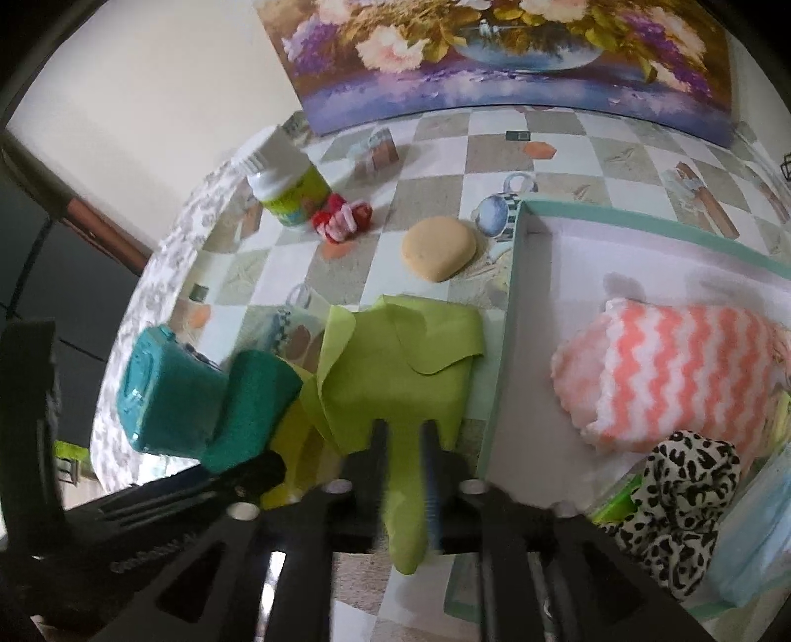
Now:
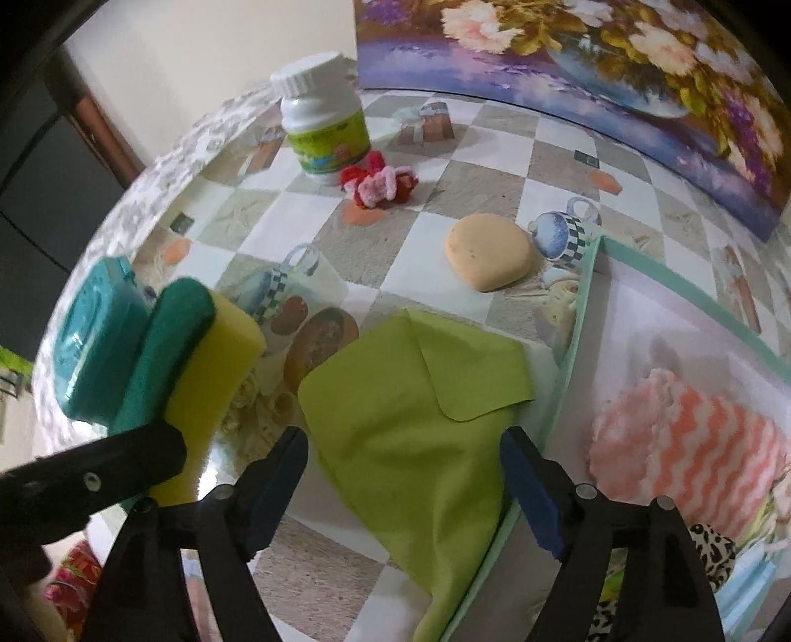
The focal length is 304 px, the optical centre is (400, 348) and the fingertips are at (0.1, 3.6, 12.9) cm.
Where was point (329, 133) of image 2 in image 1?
[291, 192]
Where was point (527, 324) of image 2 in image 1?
[482, 297]
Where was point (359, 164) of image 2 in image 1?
[324, 208]
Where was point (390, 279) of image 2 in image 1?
[366, 294]
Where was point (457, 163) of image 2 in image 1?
[404, 182]
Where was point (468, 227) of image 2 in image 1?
[416, 235]
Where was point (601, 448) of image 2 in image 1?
[563, 381]
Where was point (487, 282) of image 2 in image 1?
[440, 273]
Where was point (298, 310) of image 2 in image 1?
[303, 336]
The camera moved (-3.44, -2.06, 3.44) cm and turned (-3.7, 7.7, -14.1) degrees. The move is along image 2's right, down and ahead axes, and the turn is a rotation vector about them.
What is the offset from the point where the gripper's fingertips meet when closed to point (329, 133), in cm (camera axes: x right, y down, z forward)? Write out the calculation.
In image 1: (291, 192)
Lens distortion: large, but it has little effect on this depth
Without the rotation = (291, 192) rotated by (3.7, -7.7, 14.1) degrees = (286, 128)
Disparity in x = 286 - 329 = -43 px
Pixels from centre = 286 - 400 = -114 px
Depth = (focal length * move right - pixels from centre * move ahead) / disparity = (304 * (-3.44) - (-114) * 3.44) / (-43) = (-1045.76 - (-392.16)) / (-43) = -653.6 / (-43) = 15.2 cm
Right of the camera ≈ -4.5 cm
Down from the camera ≈ -13.5 cm
From the fingertips = (right, down, depth) - fingertips = (-4.5, -13.5, 15.2) - (0.1, 3.6, 12.9) = (-4.6, -17.1, 2.3) cm
Would the fingertips close on that exact spot? no
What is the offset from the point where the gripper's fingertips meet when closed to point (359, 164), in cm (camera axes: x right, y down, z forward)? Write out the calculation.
In image 1: (324, 208)
Lens distortion: large, but it has little effect on this depth
Without the rotation = (324, 208) rotated by (3.7, -7.7, 14.1) degrees = (318, 157)
Disparity in x = 318 - 359 = -41 px
Pixels from centre = 318 - 400 = -82 px
Depth = (focal length * move right - pixels from centre * move ahead) / disparity = (304 * (-3.44) - (-82) * 3.44) / (-41) = (-1045.76 - (-282.08)) / (-41) = -763.68 / (-41) = 18.6 cm
Right of the camera ≈ -2.9 cm
Down from the camera ≈ -13.1 cm
From the fingertips = (right, down, depth) - fingertips = (-2.9, -13.1, 18.6) - (0.1, 3.6, 12.9) = (-3.0, -16.7, 5.7) cm
Would the fingertips close on that exact spot? no
